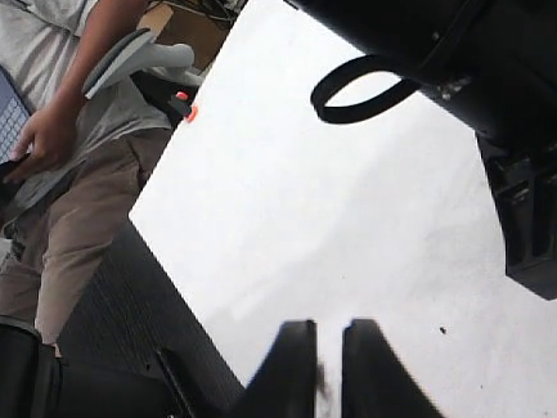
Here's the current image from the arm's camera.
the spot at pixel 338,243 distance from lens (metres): 0.41
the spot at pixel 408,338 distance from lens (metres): 0.34
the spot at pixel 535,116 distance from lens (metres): 0.19
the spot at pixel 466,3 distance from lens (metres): 0.17
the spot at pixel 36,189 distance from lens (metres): 1.22
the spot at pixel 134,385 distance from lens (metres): 0.47
